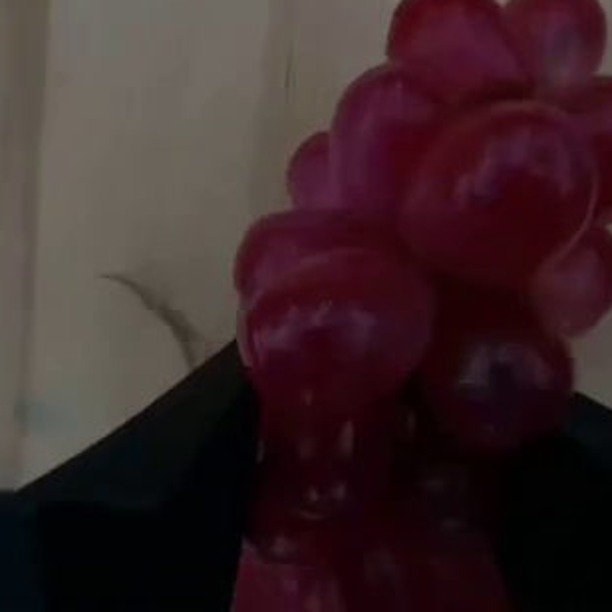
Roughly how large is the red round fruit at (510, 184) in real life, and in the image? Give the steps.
True size ~ 2.1 cm
Endpoints: (424, 259), (573, 131)
Apparent size = sqrt((573 - 424)**2 + (259 - 131)**2) = 196 px
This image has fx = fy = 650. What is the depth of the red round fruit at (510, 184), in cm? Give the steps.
Distance = focal length * true size / apparent size = 650 * 2.1 / 196 = 7.0 cm
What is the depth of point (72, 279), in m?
0.14
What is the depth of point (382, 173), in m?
0.08
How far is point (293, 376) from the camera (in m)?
0.07
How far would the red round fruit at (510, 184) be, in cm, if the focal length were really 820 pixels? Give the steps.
Distance = focal length * true size / apparent size = 820 * 2.1 / 196 = 8.8 cm
